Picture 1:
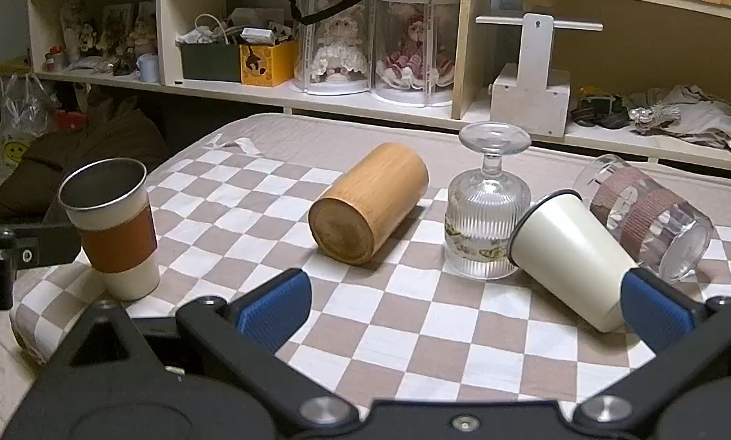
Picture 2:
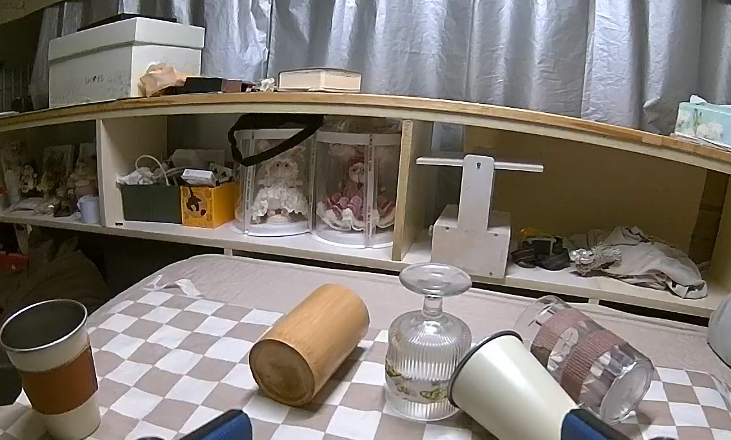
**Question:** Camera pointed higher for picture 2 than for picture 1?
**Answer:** Yes

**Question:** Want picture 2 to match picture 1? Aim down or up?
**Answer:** Down

